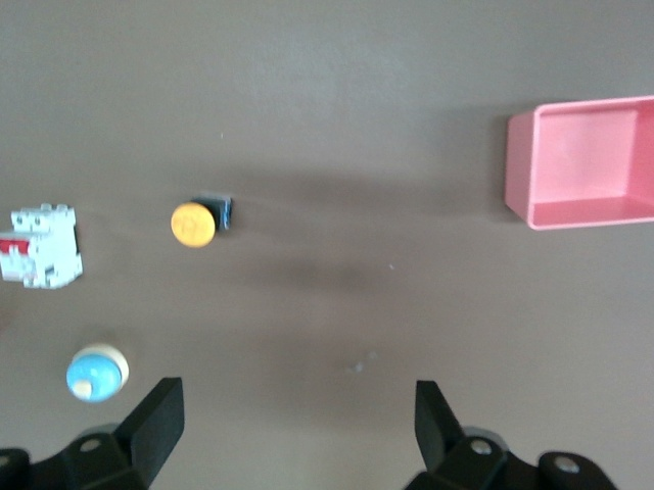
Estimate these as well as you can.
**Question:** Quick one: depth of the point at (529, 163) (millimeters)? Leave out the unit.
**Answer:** 353

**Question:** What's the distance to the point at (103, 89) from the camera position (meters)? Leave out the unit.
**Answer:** 0.393

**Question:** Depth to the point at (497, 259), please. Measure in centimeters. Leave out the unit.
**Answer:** 44.4

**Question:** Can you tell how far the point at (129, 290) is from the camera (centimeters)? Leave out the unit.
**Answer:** 45.7

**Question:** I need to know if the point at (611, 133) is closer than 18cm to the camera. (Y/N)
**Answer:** N.

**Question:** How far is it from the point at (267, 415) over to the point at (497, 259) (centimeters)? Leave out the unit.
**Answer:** 34.3

